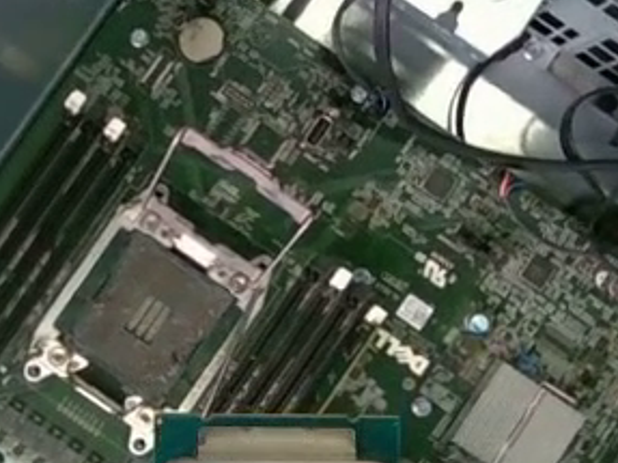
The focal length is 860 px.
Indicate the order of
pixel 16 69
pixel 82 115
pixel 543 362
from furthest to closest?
pixel 543 362 > pixel 82 115 > pixel 16 69

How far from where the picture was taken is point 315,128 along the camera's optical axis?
0.368 meters

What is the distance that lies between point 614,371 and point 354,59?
18.1 centimetres

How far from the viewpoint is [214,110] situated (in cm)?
37.6

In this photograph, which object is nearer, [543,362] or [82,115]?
[82,115]

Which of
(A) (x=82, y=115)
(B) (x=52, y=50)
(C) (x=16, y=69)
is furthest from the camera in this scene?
(A) (x=82, y=115)

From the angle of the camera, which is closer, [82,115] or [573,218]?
[82,115]

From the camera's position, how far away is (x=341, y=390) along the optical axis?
0.381 metres

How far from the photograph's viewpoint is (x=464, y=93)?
0.391 m

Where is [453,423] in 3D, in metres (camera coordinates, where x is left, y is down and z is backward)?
(-0.062, 0.083, -0.383)

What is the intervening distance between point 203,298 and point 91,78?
109 millimetres

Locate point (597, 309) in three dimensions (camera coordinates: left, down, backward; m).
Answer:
(-0.127, 0.034, -0.394)

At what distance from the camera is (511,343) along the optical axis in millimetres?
390

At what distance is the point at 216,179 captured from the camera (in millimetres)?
375

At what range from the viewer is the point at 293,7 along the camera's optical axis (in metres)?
0.395

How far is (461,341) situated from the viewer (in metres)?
0.386

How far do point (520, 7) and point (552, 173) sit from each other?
116mm

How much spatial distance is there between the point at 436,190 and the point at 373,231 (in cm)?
3.3

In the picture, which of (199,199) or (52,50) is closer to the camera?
(52,50)

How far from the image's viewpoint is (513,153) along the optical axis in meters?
0.406

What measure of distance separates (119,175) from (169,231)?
3.3 cm

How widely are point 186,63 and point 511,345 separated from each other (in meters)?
0.191

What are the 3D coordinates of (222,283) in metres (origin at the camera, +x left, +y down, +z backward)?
(0.038, 0.022, -0.371)
